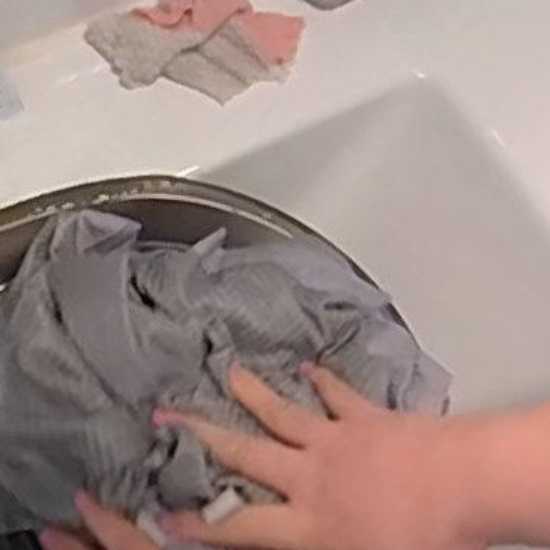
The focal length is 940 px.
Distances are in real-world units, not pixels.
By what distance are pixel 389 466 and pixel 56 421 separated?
16.7 centimetres

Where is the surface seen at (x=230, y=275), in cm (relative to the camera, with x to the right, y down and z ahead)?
(-2.4, 0.0, 51.9)

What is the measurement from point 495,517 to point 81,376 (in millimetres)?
209

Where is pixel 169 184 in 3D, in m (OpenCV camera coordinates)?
(-0.063, -0.055, 0.563)

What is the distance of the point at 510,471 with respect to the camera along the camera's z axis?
1.302ft

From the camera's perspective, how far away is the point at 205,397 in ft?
1.631

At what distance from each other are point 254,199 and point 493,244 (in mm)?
151

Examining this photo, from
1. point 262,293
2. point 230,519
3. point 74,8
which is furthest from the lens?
point 74,8

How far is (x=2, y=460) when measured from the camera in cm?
47.9

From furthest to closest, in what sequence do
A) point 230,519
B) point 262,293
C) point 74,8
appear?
1. point 74,8
2. point 262,293
3. point 230,519

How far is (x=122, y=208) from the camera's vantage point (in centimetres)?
55.6

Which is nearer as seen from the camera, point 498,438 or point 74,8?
point 498,438

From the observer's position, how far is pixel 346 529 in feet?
1.411

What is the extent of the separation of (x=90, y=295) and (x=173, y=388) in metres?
0.065

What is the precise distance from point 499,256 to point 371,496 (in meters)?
0.214

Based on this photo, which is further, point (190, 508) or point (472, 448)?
point (190, 508)

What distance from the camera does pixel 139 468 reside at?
18.36 inches

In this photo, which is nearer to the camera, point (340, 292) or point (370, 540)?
point (370, 540)

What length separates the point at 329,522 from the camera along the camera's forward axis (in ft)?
1.437

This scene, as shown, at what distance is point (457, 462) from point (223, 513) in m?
0.119

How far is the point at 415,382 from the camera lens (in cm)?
49.2

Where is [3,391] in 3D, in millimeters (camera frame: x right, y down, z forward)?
(-136, 58, 475)

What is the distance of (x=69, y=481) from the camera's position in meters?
0.480
